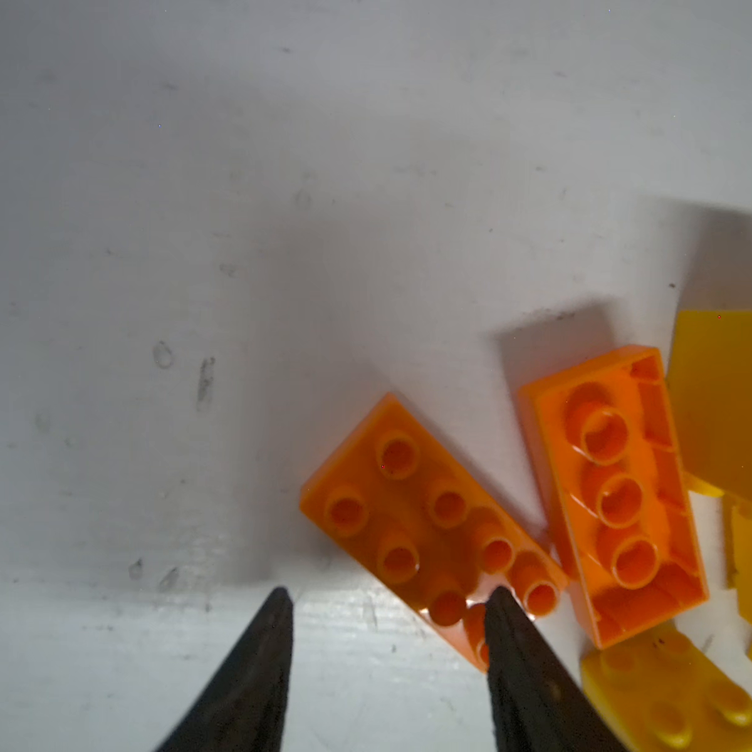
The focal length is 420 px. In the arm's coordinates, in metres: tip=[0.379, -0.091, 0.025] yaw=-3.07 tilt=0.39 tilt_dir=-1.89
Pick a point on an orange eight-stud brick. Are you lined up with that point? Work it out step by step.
Orange eight-stud brick: at (413, 521)
Where the gripper would land: (375, 572)
Gap right in the image ≈ 0.008 m
Gap up in the image ≈ 0.016 m
Image right, in the arm's axes = (cos(yaw), sin(yaw)) = (cos(-3.07), sin(-3.07)) = (-0.997, -0.072)
Image up, in the arm's axes = (-sin(yaw), cos(yaw)) = (0.072, -0.997)
Move = gap right × image right + gap up × image up = 0.008 × (-0.997, -0.072) + 0.016 × (0.072, -0.997) = (-0.007, -0.017) m
Target = tip + move = (0.379, -0.091) + (-0.007, -0.017) = (0.372, -0.108) m
Length of the move = √((-0.007)² + (-0.017)²) = 0.018 m
Lined up (within 0.02 m)? 0.018 < 0.02, so yes
